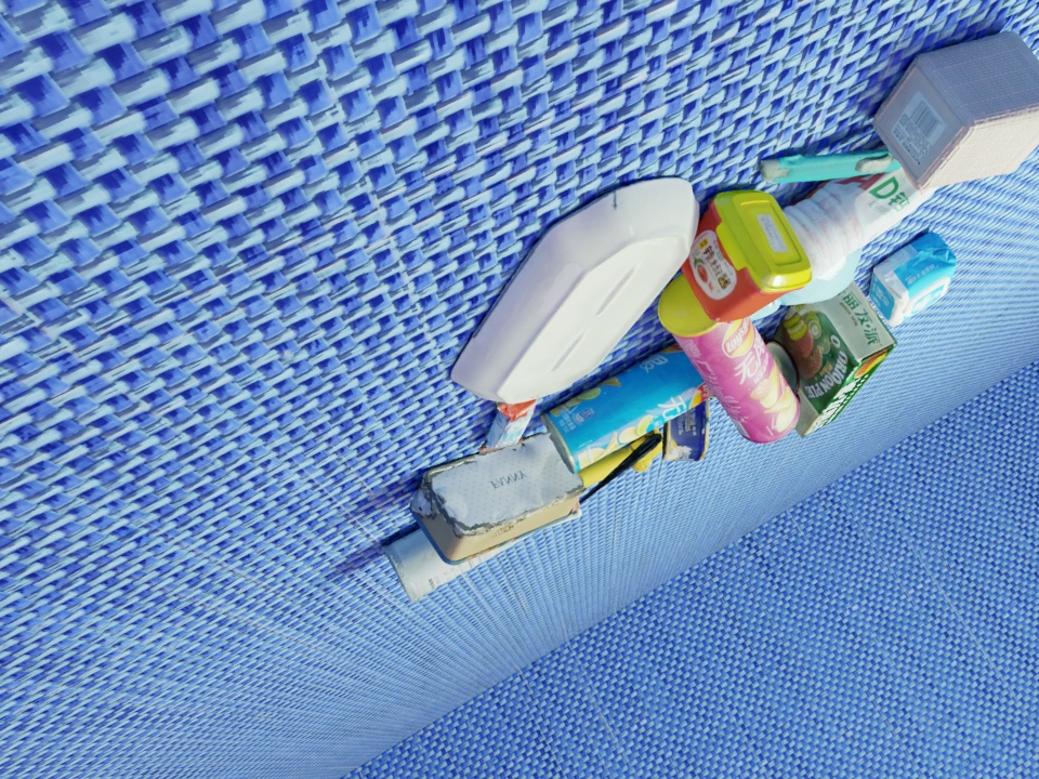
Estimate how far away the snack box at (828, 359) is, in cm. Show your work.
Edge pixels: (797, 394), (894, 338)
Real size parallel to the image plane ≈ 13.6 cm
Size in pixels = √((894 - 797)² + (394 - 338)²) = 112 px
Focal length ≈ 990 px
Distance from the camera = focal length × real size / size in pixels = 990 × 13.6 / 112 = 120.2 cm
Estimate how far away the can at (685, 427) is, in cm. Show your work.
Edge pixels: (699, 403), (699, 460)
Real size parallel to the image plane ≈ 6.8 cm
Size in pixels = 460 - 403 = 57 px
Distance from the camera = focal length × real size / size in pixels = 990 × 6.8 / 57 = 118.1 cm
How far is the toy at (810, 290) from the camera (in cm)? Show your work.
Edge pixels: (753, 321), (861, 255)
Real size parallel to the image plane ≈ 12.6 cm
Size in pixels = √((861 - 753)² + (321 - 255)²) = 127 px
Distance from the camera = focal length × real size / size in pixels = 990 × 12.6 / 127 = 98.2 cm
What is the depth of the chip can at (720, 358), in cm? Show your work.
Edge pixels: (675, 277), (783, 437)
Real size parallel to the image plane ≈ 18.3 cm
Size in pixels = √((783 - 675)² + (437 - 277)²) = 193 px
Distance from the camera = focal length × real size / size in pixels = 990 × 18.3 / 193 = 93.9 cm
